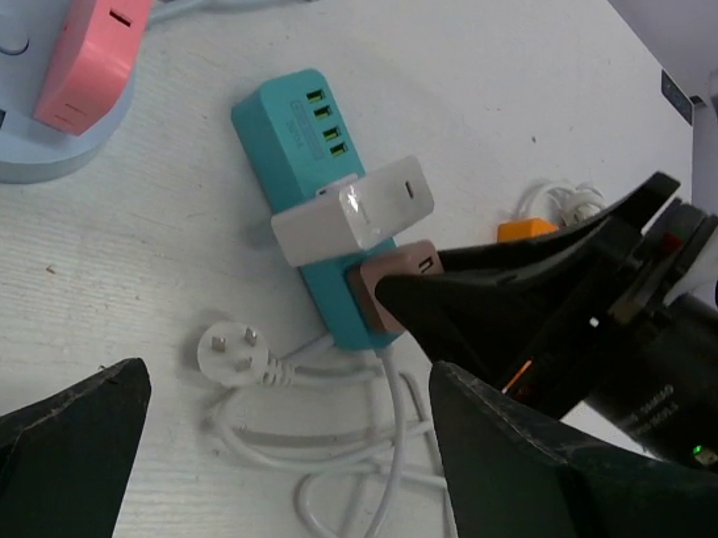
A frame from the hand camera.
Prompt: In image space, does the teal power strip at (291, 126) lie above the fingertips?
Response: yes

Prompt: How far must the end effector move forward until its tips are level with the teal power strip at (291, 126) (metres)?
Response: 0.167

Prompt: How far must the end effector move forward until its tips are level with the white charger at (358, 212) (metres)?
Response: 0.093

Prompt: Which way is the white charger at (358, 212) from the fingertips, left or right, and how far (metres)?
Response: 0.027 right

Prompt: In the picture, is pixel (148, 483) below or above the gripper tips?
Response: below

